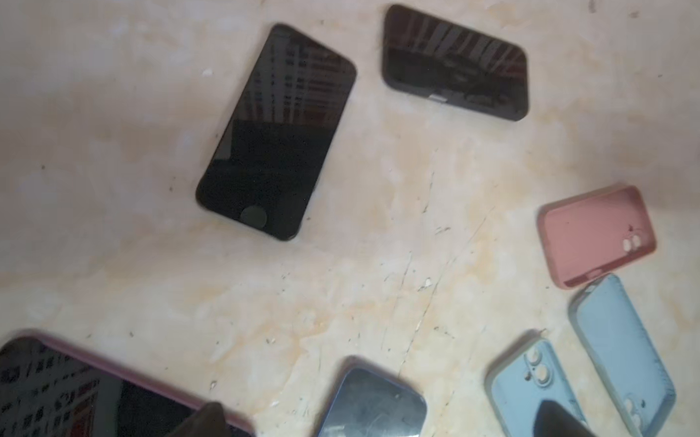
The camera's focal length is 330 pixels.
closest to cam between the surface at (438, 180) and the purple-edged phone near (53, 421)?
The purple-edged phone near (53, 421).
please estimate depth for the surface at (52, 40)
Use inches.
9.2 in, roughly.
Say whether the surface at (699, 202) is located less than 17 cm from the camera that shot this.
No
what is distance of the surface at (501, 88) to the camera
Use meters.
About 0.312 m from the camera.
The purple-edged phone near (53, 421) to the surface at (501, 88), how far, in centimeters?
Straight line: 39.6 cm.
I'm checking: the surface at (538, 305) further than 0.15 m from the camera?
Yes
